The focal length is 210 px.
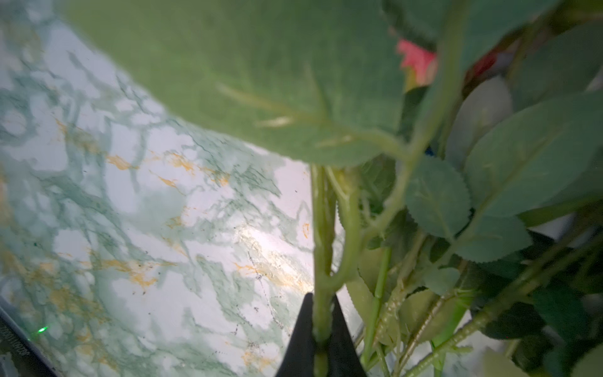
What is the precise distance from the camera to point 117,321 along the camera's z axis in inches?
8.43

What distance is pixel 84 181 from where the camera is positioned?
20.3cm

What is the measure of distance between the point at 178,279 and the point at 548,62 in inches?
11.36

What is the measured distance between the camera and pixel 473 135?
0.098 metres

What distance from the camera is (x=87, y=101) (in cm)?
19.5

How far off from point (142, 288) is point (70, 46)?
0.716 feet

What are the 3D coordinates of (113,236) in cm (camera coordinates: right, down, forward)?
(-19.4, 4.7, 20.4)

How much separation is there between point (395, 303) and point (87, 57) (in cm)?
32.0

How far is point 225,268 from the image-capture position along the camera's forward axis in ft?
0.622

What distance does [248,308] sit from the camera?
0.623ft

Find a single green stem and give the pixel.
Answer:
(322, 228)

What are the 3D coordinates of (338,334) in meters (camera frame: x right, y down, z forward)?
(0.008, 0.045, 0.067)

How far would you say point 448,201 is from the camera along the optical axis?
9.5 centimetres

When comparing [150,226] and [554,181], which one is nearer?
[554,181]

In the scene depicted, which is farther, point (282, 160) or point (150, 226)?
point (150, 226)

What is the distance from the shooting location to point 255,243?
0.183m

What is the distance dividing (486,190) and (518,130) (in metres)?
0.025

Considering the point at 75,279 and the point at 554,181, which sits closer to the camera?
the point at 554,181
